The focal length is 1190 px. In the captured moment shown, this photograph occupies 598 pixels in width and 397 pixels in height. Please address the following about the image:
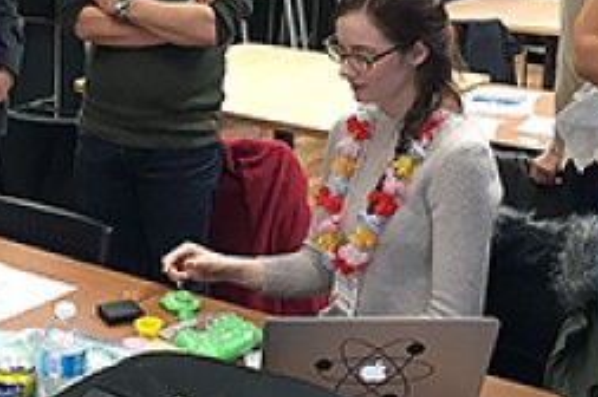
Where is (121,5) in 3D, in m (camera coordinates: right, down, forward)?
(-0.37, -0.41, 2.47)

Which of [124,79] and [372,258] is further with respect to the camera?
[124,79]

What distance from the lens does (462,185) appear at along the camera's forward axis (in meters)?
1.88

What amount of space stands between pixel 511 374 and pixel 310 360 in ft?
2.97

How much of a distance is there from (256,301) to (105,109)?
1.90 ft

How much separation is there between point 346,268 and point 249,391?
651mm

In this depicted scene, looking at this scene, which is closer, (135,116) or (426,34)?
(426,34)

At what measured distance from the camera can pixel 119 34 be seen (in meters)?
2.50

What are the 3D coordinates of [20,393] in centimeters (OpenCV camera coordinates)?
(-35, 25, 149)

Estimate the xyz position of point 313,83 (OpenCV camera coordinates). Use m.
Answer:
(0.04, -0.37, 3.82)

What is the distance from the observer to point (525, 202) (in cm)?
274

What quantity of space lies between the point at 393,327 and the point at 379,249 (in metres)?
0.45

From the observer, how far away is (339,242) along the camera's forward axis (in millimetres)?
2035

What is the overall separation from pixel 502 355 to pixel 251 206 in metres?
0.74

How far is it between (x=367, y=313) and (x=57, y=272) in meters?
0.56

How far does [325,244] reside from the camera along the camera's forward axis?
205cm

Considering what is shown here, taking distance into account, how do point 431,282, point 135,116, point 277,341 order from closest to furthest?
1. point 277,341
2. point 431,282
3. point 135,116

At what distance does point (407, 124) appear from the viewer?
197 centimetres

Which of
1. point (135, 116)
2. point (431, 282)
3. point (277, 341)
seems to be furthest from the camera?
point (135, 116)

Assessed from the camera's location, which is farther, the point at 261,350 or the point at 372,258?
the point at 372,258

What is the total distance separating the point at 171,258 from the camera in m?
1.93

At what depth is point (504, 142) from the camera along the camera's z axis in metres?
3.23

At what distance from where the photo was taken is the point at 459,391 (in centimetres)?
163
